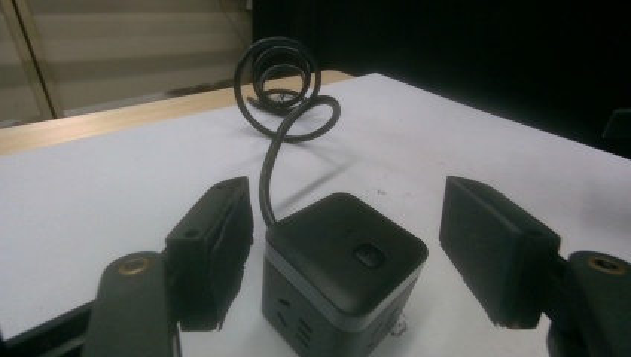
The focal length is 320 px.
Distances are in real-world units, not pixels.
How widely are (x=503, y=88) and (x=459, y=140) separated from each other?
1.248ft

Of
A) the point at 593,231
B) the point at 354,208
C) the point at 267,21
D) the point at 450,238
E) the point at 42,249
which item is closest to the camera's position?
the point at 450,238

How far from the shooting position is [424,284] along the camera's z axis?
207 mm

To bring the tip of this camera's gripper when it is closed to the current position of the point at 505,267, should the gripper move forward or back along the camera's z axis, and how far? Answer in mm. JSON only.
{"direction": "back", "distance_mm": 41}

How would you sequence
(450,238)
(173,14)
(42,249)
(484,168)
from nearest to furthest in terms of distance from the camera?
(450,238) → (42,249) → (484,168) → (173,14)

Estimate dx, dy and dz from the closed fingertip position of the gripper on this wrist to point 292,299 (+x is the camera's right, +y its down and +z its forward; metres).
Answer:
(-0.020, 0.047, 0.030)

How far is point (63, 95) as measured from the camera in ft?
3.975

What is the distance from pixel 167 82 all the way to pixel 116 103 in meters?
0.241

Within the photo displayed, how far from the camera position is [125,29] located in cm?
125.9

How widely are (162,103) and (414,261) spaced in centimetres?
39.7

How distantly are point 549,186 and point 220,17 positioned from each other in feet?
5.236

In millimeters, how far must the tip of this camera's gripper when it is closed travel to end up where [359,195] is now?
168

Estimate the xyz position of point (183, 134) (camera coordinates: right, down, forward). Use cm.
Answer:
(-13.3, -4.5, 32.5)

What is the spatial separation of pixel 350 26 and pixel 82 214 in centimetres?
103.4

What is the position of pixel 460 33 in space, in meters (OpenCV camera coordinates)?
(0.327, -0.328, 0.725)

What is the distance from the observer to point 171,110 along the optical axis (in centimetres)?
41.1

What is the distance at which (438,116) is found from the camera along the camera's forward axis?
1.504 feet

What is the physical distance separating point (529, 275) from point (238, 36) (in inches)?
71.61

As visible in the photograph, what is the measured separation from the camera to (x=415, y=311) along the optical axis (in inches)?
7.49

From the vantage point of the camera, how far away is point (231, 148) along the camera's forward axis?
0.315 metres

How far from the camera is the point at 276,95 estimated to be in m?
0.442

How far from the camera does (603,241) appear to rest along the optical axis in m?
0.270

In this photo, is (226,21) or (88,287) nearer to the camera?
(88,287)

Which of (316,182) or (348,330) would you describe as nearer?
(348,330)

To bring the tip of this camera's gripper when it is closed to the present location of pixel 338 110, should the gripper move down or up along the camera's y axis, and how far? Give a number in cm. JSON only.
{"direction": "up", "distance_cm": 6.8}

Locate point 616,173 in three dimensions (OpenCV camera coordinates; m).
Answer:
(0.358, -0.007, 0.381)

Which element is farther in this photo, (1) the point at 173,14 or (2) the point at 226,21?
(2) the point at 226,21
